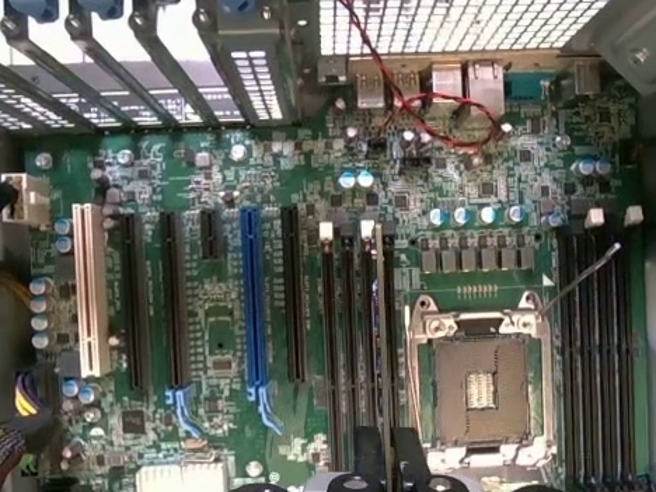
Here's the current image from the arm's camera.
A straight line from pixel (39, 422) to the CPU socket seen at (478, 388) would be 20.8 centimetres long.
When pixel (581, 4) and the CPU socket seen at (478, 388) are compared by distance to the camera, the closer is pixel (581, 4).
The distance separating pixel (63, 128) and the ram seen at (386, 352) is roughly 19.8 centimetres.
